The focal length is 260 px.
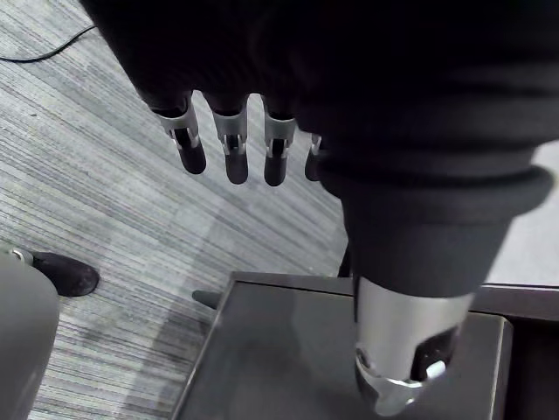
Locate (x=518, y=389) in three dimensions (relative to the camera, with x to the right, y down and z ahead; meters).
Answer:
(0.110, 0.081, 0.123)

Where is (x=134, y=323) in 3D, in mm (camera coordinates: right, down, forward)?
(-308, 212, 534)

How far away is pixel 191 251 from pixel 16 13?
1.817ft

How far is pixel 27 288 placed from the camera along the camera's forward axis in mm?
132

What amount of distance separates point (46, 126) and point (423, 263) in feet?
2.175

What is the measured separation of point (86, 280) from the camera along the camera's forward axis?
1.627ft

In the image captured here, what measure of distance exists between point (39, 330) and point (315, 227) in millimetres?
725

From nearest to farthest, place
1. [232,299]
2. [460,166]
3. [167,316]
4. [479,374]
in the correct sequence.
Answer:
1. [460,166]
2. [479,374]
3. [232,299]
4. [167,316]

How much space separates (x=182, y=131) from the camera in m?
0.136

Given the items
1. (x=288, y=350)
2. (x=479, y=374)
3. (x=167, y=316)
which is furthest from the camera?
(x=167, y=316)

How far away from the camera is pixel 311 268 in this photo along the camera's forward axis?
2.631ft

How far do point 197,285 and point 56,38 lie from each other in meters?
0.569

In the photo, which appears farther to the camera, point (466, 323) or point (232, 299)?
point (232, 299)

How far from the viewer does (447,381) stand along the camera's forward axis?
146 mm

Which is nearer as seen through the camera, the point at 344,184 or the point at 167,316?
the point at 344,184

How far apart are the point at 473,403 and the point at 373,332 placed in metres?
0.102

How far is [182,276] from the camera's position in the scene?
0.592 metres

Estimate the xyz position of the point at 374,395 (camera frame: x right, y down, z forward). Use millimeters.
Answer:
(34, 68, 102)

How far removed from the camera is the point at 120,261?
1.739ft

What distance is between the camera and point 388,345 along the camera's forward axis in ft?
0.271

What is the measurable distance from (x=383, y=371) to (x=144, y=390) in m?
0.624

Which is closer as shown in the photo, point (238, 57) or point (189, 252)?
point (238, 57)

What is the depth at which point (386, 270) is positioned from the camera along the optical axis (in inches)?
2.71
